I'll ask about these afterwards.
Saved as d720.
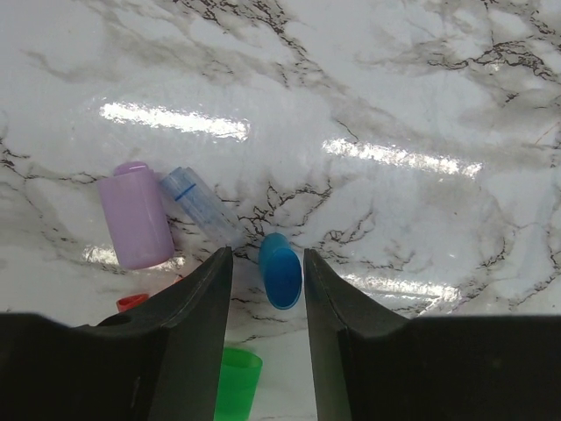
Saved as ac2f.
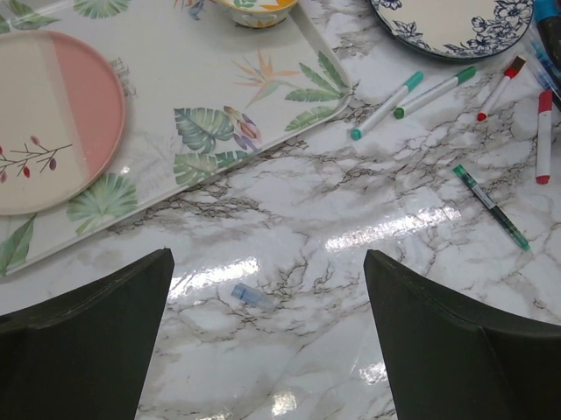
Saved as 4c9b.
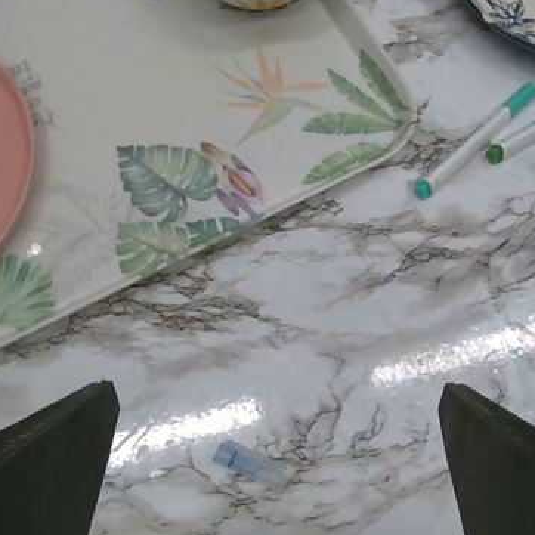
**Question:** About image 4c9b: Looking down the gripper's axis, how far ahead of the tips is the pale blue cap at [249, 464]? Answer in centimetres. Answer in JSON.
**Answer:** {"estimate_cm": 7.2}

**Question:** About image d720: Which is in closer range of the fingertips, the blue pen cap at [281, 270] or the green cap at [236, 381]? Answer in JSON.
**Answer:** {"estimate": "blue pen cap"}

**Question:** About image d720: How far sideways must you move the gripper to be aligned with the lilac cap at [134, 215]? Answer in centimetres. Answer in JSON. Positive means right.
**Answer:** {"right_cm": -5.4}

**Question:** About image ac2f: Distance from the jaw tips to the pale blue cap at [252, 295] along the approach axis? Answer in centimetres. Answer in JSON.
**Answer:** {"estimate_cm": 7.2}

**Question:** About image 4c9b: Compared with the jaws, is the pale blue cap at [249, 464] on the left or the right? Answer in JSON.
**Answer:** {"estimate": "left"}

